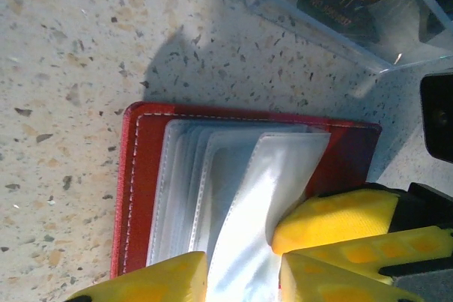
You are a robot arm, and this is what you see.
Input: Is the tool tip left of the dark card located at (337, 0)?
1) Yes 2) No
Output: 1) Yes
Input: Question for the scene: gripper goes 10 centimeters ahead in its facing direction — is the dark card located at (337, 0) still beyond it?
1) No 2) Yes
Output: 1) No
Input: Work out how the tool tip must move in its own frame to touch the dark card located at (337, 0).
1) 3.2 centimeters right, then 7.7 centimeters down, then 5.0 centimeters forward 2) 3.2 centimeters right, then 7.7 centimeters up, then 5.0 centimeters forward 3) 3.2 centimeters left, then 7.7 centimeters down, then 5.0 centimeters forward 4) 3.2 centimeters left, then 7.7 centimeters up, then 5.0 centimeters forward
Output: 2) 3.2 centimeters right, then 7.7 centimeters up, then 5.0 centimeters forward
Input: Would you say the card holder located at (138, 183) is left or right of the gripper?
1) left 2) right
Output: 1) left
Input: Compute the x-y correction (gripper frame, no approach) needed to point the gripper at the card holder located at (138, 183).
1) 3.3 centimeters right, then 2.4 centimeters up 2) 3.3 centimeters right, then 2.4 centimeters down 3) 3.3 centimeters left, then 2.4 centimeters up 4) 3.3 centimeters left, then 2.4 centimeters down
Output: 3) 3.3 centimeters left, then 2.4 centimeters up
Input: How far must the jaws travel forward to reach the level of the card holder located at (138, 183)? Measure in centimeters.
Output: 1.1 centimeters
